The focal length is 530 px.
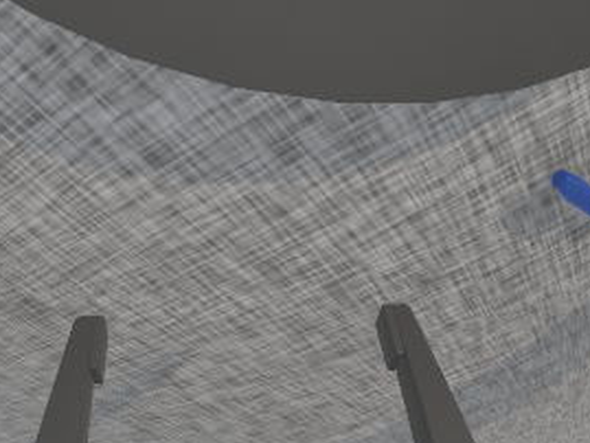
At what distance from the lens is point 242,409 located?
247mm

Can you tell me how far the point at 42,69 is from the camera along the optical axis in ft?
0.364

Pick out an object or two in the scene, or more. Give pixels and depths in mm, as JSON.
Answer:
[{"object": "plug", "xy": [584, 196], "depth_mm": 149}]

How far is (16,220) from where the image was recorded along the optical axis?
0.146 m

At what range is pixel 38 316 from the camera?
18.3 centimetres

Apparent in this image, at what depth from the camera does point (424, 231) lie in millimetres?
164

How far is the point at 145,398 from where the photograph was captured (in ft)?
0.770
